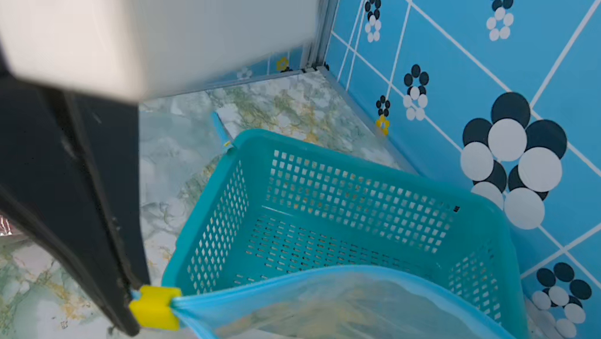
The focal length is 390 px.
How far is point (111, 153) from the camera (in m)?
0.111
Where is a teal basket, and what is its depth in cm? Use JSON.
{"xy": [298, 207], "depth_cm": 58.3}
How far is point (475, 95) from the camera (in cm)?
53.8
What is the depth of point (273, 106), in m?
0.756
